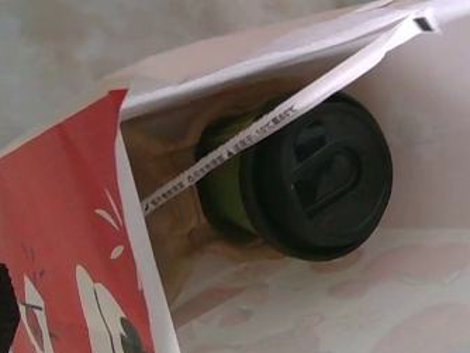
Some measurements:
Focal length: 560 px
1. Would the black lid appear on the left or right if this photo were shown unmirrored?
Right
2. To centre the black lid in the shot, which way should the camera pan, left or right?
Right
